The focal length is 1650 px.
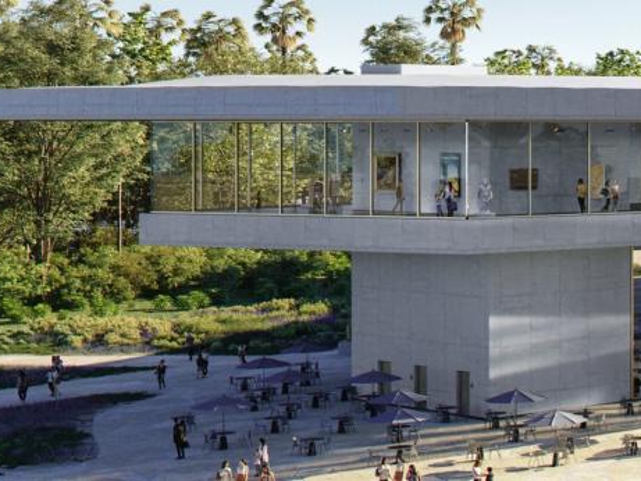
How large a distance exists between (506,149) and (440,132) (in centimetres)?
237

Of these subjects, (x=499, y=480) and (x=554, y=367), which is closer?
(x=499, y=480)

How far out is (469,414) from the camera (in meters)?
53.5

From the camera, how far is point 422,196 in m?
51.6

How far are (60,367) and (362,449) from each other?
17.3 m

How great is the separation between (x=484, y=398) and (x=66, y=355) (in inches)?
992

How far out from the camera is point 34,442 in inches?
2044

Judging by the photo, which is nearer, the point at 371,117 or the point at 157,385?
the point at 371,117

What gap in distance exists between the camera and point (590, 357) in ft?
182

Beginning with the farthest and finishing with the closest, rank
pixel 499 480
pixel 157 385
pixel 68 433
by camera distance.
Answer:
pixel 157 385, pixel 68 433, pixel 499 480

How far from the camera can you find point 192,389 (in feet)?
203

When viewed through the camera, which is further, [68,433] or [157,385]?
[157,385]

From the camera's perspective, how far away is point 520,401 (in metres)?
50.0

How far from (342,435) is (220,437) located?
387cm

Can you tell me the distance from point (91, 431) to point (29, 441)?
2387 millimetres

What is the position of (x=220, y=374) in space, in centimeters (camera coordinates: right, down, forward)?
(-397, 532, 6554)

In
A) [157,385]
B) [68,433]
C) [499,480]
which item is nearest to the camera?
[499,480]

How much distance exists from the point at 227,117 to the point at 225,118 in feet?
1.05

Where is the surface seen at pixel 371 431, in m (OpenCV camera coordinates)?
(1.62, 6.02, 52.01)

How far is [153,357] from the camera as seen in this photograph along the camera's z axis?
7164 cm

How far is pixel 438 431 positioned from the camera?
51.6 meters

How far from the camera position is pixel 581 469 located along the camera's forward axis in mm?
46616

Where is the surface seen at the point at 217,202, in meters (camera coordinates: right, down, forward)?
(-3.40, -1.26, 54.60)
